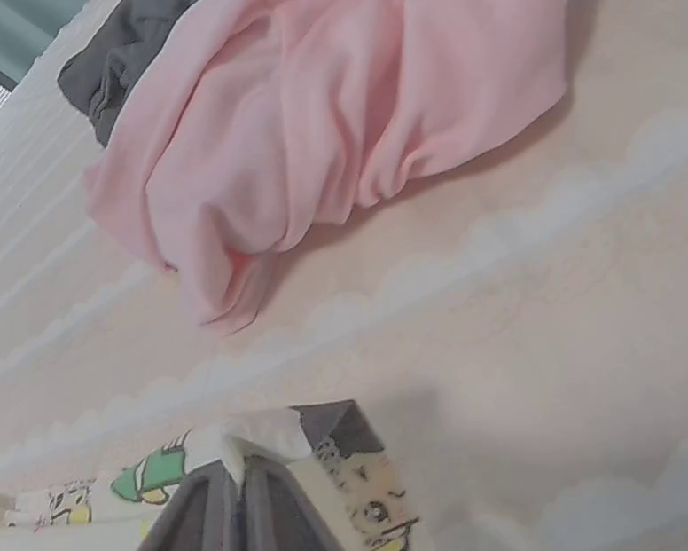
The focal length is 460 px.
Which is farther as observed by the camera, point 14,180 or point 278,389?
point 14,180

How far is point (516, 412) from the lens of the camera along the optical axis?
0.382ft

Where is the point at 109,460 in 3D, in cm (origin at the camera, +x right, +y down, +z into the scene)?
(-10.2, 8.7, 18.4)

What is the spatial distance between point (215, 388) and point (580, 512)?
12.7 centimetres

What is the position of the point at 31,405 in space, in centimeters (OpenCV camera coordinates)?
(-18.7, 8.6, 23.6)

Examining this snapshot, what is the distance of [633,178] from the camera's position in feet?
0.397

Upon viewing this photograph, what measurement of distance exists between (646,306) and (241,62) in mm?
141

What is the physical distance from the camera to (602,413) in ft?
0.348

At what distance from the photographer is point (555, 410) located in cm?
11.2

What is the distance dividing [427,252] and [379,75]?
5.7 cm

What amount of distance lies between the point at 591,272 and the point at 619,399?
0.107 feet

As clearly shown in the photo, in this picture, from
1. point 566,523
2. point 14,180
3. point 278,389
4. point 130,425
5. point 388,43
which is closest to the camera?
point 566,523

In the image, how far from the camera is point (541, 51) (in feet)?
0.411

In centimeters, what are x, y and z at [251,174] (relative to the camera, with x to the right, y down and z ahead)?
(-2.8, -3.1, 13.9)

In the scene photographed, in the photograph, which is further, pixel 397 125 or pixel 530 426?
pixel 397 125

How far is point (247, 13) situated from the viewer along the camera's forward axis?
0.473 ft

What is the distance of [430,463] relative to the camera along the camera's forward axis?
0.122 metres

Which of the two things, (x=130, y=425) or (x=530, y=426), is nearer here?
(x=530, y=426)

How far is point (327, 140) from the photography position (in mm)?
137

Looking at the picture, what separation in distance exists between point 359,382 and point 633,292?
0.080 metres

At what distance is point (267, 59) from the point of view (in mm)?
145

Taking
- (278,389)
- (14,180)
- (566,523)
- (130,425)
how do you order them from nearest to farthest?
1. (566,523)
2. (278,389)
3. (130,425)
4. (14,180)

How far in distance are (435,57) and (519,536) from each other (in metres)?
0.129
